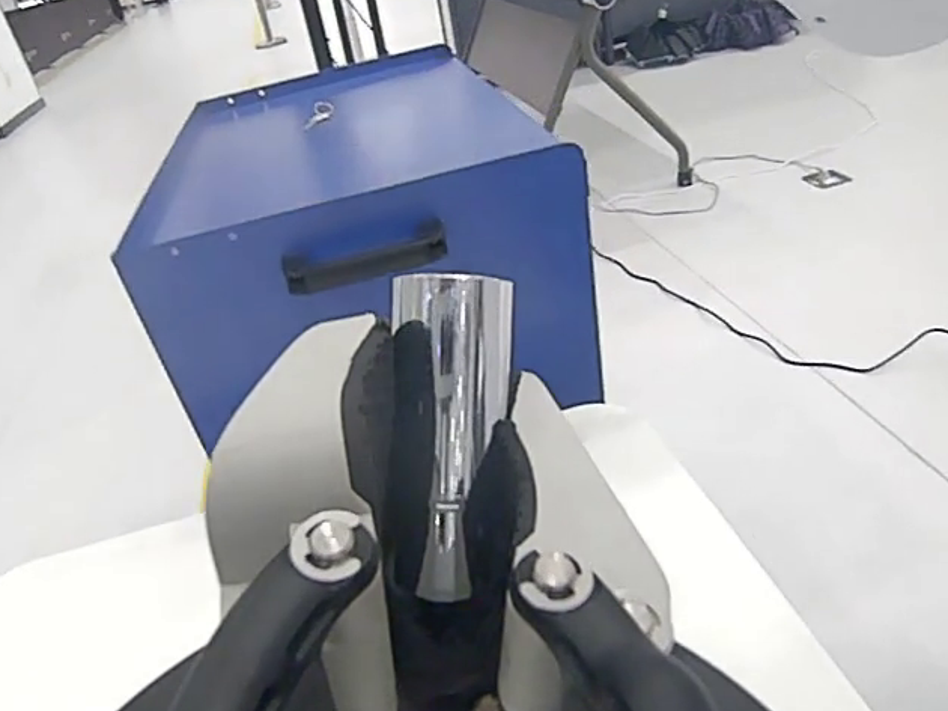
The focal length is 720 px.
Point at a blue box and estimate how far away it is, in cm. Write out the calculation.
Location: (285, 213)
Edges: (121, 274), (587, 216)
Apparent size = √((587 − 121)² + (274 − 216)²) = 470 px
True size ≈ 40.1 cm
Distance = focal length × true size / apparent size = 720 × 40.1 / 470 = 61.4 cm
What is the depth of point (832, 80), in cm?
316.3
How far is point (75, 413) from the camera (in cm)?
198.1
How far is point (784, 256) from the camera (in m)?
2.028
